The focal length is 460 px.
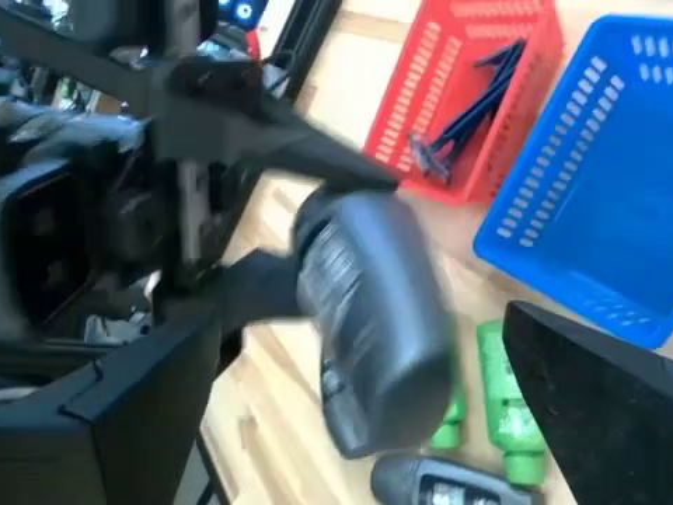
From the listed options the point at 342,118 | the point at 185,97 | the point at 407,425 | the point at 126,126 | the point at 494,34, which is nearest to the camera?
the point at 407,425

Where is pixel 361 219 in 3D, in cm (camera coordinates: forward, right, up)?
(13.5, 0.7, 1.0)

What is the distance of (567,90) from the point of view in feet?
0.878

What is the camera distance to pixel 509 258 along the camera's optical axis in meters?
0.279

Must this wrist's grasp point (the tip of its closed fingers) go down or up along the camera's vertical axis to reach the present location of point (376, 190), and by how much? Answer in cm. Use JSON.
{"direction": "up", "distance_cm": 3.8}

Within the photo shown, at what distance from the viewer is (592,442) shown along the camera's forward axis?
0.258 feet

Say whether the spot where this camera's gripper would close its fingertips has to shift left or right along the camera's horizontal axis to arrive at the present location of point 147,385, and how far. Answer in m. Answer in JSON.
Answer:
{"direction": "left", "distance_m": 0.038}

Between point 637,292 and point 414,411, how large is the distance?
21.8 cm

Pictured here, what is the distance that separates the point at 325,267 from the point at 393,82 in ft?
0.911

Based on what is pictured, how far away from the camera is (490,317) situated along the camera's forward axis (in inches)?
12.95

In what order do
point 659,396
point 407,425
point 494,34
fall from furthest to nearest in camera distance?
point 494,34, point 407,425, point 659,396

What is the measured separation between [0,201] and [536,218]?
11.20 inches

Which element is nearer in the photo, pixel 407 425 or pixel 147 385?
pixel 147 385

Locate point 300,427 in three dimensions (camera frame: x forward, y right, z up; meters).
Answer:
(0.450, -0.036, -0.172)

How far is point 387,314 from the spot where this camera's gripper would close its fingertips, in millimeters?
8

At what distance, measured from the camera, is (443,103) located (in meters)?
0.388

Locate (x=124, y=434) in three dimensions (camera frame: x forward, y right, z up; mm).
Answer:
(65, -31, -26)

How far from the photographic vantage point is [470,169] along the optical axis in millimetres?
357

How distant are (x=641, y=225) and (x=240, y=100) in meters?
0.240

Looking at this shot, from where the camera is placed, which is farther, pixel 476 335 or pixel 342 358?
pixel 476 335

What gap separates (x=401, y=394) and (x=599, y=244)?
232 mm

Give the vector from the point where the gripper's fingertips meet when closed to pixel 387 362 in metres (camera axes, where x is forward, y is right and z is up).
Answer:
(0.000, 0.004, -0.008)

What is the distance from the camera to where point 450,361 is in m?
0.113

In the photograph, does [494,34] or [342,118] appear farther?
[342,118]

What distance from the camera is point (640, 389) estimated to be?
6.8 cm

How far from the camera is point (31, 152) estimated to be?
0.145 meters

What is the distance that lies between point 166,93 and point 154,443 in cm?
11.7
